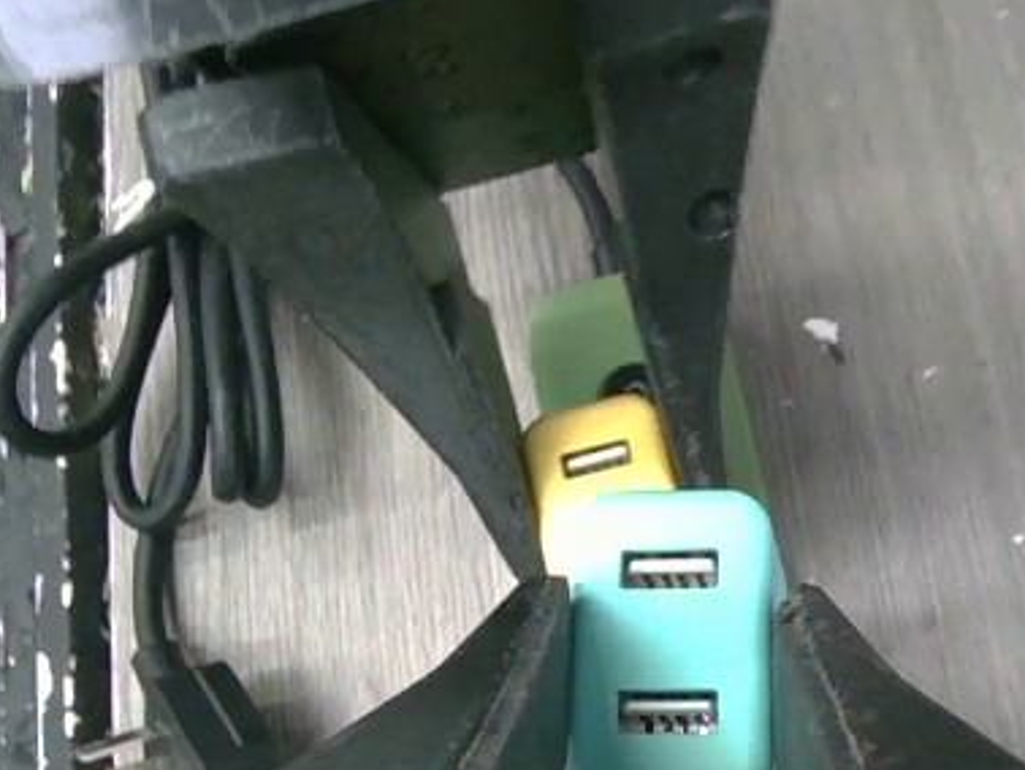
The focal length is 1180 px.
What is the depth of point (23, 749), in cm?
29.3
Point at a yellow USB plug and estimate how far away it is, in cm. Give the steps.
Location: (597, 451)
Endpoints: (533, 501), (671, 461)
Apparent size = √((671 - 533)² + (501 - 461)²) = 144 px
True size ≈ 2.5 cm
Depth = focal length · true size / apparent size = 1180 · 2.5 / 144 = 20.5 cm
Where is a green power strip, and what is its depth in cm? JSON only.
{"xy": [581, 323], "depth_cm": 26.6}
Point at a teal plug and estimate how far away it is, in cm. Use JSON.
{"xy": [676, 573], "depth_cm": 14.6}
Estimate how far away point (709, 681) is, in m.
0.14
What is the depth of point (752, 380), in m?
0.29
